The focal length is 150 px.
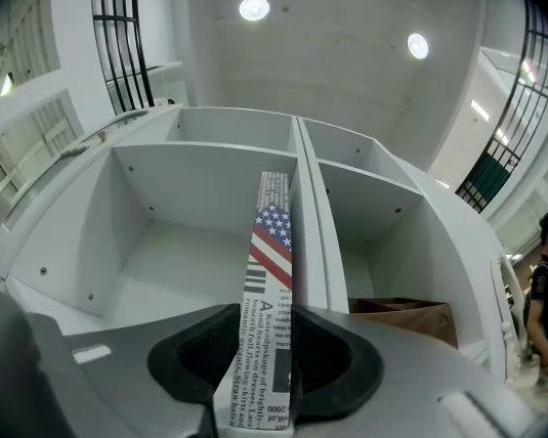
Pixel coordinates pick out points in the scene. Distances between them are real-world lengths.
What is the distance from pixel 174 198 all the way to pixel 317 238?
338 mm

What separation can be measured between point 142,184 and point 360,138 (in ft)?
2.162

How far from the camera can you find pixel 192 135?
0.490 metres

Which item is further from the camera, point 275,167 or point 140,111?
point 140,111

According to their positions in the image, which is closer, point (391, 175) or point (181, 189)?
point (181, 189)

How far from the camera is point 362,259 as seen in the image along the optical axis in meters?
0.419

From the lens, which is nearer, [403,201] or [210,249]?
[403,201]

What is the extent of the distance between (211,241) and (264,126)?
1.323ft

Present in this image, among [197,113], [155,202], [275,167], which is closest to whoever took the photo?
[275,167]

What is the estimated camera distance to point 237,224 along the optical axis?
14.98 inches

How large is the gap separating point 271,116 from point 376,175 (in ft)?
1.219

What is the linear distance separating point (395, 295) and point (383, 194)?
230 mm

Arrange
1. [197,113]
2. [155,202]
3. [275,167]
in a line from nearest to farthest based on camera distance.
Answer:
[275,167], [155,202], [197,113]

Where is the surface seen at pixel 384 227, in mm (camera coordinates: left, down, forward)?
(-279, 20, 347)

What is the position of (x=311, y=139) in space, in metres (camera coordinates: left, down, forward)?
(-0.129, -0.268, 0.488)

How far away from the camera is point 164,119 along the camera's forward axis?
0.364m

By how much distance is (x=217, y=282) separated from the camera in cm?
31.7

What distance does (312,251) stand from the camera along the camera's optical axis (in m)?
0.132

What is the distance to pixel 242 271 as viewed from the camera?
0.344 m

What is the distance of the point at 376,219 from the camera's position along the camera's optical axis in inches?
13.04

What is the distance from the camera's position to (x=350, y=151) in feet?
1.656

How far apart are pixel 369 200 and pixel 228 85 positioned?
3.704 metres

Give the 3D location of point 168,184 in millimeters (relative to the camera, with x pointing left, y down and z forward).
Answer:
(231, -78, 296)
